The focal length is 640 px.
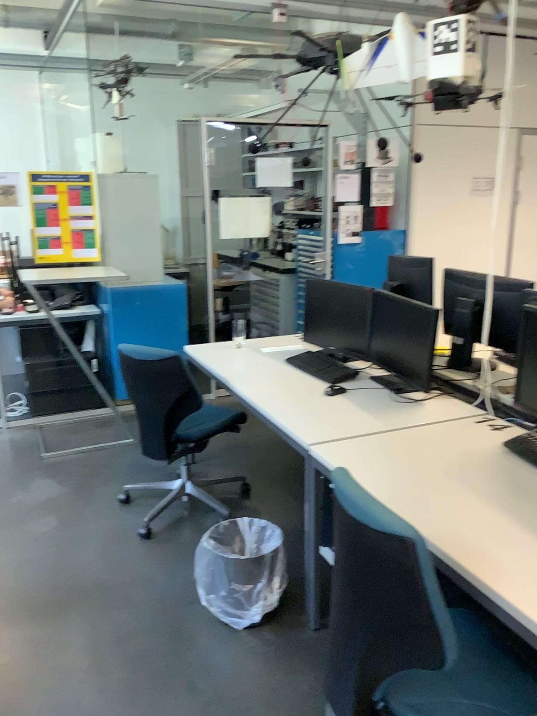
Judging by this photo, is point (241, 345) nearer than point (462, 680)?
No

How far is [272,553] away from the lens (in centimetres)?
264

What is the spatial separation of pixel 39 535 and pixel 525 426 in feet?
7.33

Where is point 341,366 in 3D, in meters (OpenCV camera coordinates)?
(0.35, 0.04, 3.11)

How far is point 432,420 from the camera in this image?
8.22 ft

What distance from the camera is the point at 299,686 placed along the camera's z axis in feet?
7.01

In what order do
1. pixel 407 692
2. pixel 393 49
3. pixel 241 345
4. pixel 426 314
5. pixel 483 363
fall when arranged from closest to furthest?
pixel 407 692 < pixel 393 49 < pixel 426 314 < pixel 483 363 < pixel 241 345

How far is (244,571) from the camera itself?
2.41m

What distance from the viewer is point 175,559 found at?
2.87 meters

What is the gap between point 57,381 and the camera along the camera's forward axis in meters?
4.63

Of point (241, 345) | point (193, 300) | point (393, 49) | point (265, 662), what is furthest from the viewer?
point (193, 300)

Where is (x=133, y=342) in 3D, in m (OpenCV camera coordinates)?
(-1.00, -0.12, 4.77)

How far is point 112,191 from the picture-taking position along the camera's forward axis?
450cm

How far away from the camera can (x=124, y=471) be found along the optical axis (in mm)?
3722

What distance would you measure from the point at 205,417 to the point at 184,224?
2161 mm

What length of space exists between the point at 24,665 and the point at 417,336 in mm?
1957

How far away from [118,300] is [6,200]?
0.99 metres

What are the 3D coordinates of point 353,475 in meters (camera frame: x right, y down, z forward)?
(0.27, 0.37, 2.02)

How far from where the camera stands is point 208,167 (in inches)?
184

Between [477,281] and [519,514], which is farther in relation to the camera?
[477,281]

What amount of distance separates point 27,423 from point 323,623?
9.35 ft

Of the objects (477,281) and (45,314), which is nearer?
(477,281)

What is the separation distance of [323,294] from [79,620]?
196 centimetres
